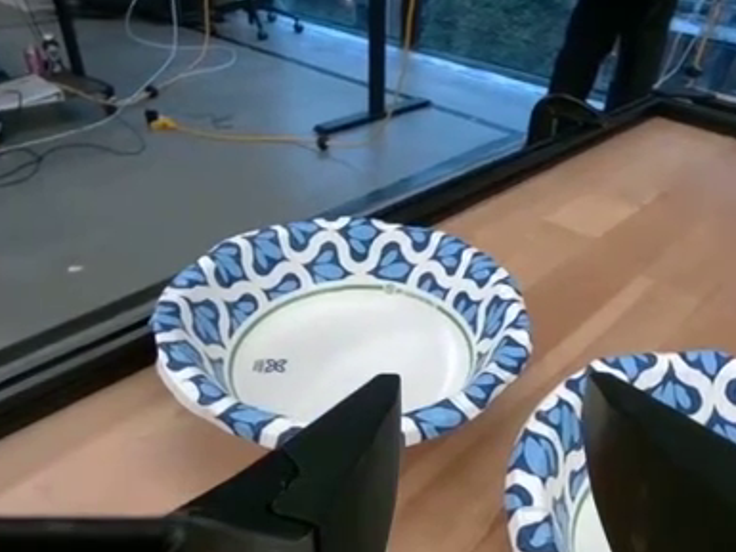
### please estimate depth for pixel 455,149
Pixel 455,149 sits about 2.78 m away.

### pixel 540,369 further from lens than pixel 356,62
nope

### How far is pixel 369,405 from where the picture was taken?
Its depth is about 0.09 m.

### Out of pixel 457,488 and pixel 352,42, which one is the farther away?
Looks like pixel 352,42.

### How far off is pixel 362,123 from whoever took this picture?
3.01 m, roughly.

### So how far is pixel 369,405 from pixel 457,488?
Close to 0.19 m.

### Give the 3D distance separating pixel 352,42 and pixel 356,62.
Estimated: 0.28 m.

